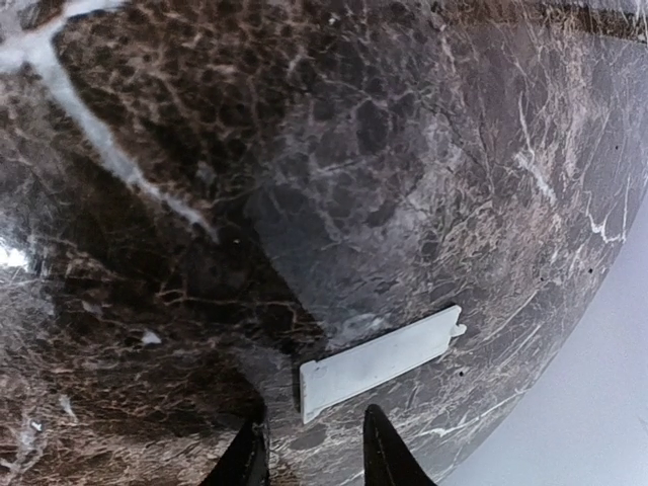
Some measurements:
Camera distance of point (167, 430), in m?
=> 0.080 m.
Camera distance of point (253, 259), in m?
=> 0.068 m.
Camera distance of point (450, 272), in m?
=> 0.102 m.
